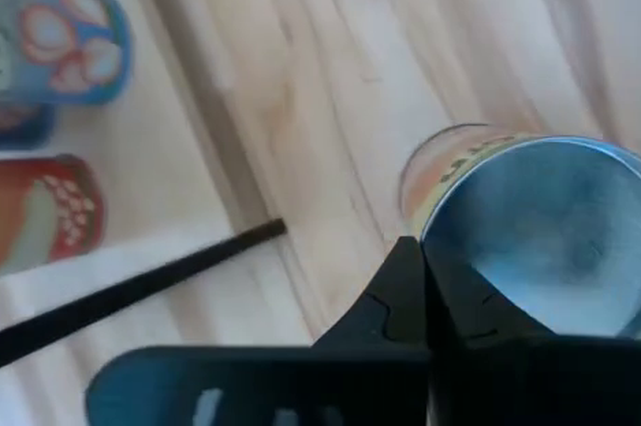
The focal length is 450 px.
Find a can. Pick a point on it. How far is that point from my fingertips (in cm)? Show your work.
Where the fingertips would meet: pixel (412, 259), depth ≈ 10.9 cm
Can: pixel (14, 209), depth ≈ 22.9 cm
Ahead = object depth - fingertip depth = 22.9 - 10.9 = 12.0 cm
Right of the fingertips ≈ -19.5 cm
Down from the fingertips ≈ -0.5 cm
Distance = sqrt(ahead^2 + right^2 + down^2) = sqrt(12.0^2 + (-19.5)^2 + (-0.5)^2) = 22.9 cm
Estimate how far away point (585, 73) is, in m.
0.203
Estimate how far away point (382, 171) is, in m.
0.249
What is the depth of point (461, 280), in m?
0.080
